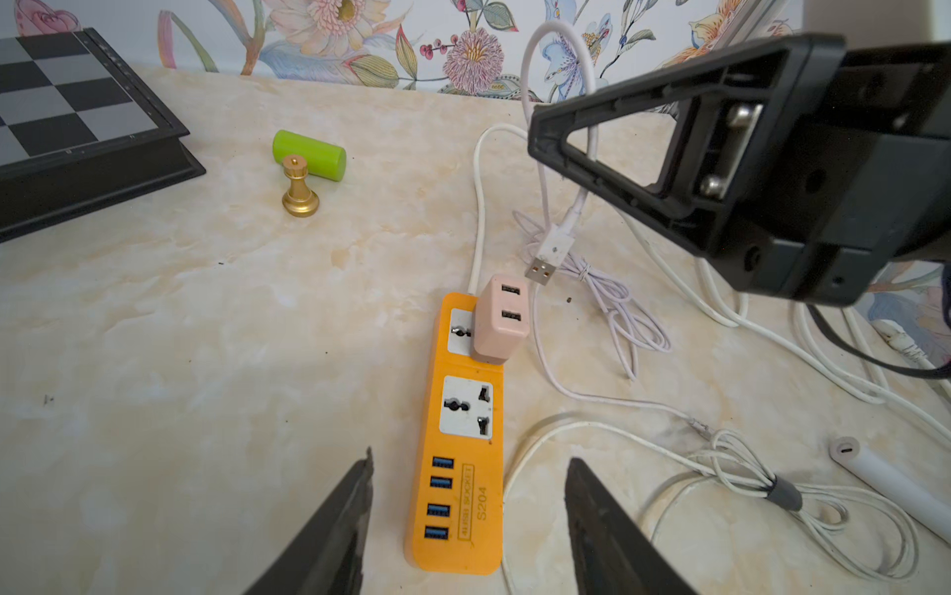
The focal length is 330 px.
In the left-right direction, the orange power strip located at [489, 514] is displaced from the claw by 1 cm right.
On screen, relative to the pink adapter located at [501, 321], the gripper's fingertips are lower.
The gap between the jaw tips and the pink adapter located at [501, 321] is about 11 cm.
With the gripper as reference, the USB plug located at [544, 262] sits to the right.
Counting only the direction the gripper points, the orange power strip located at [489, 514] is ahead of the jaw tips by 5 cm.
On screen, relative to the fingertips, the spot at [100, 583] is lower.
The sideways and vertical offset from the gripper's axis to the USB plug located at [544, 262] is 3 cm right and 3 cm up.
